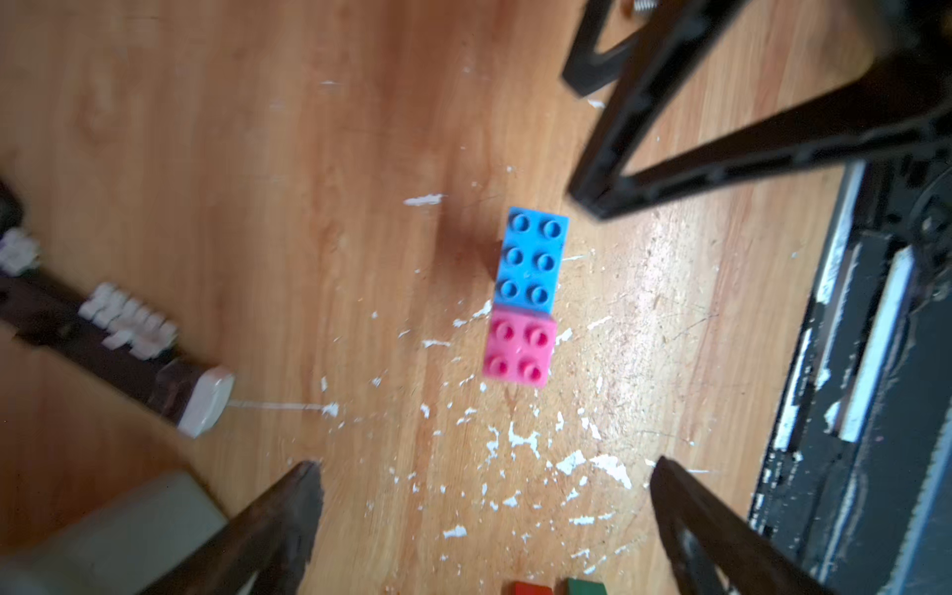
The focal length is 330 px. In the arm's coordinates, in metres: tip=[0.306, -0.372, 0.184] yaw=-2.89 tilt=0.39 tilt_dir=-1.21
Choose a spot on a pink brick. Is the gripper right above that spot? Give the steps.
Pink brick: at (520, 341)
Where the gripper would land: (491, 339)
Gap right in the image ≈ 0.016 m
Gap up in the image ≈ 0.021 m
Image right, in the arm's axes = (cos(yaw), sin(yaw)) = (cos(-2.89), sin(-2.89)) = (-0.969, -0.249)
Image up, in the arm's axes = (-sin(yaw), cos(yaw)) = (0.249, -0.969)
Move = gap right × image right + gap up × image up = 0.016 × (-0.969, -0.249) + 0.021 × (0.249, -0.969) = (-0.010, -0.024) m
Goal = tip + move = (0.306, -0.372) + (-0.010, -0.024) = (0.296, -0.396) m
Distance to move = √((-0.010)² + (-0.024)²) = 0.026 m
Lined up (within 0.02 m)? 0.026 ≥ 0.02, so no
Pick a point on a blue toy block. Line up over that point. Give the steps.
Blue toy block: at (533, 244)
Where the gripper would land: (491, 339)
Gap right in the image ≈ 0.023 m
Gap up in the image ≈ 0.064 m
Image right, in the arm's axes = (cos(yaw), sin(yaw)) = (cos(-2.89), sin(-2.89)) = (-0.969, -0.249)
Image up, in the arm's axes = (-sin(yaw), cos(yaw)) = (0.249, -0.969)
Move = gap right × image right + gap up × image up = 0.023 × (-0.969, -0.249) + 0.064 × (0.249, -0.969) = (-0.006, -0.068) m
Goal = tip + move = (0.306, -0.372) + (-0.006, -0.068) = (0.300, -0.440) m
Distance to move = √((-0.006)² + (-0.068)²) = 0.068 m
Lined up before moving (within 0.02 m)? 0.068 ≥ 0.02, so no
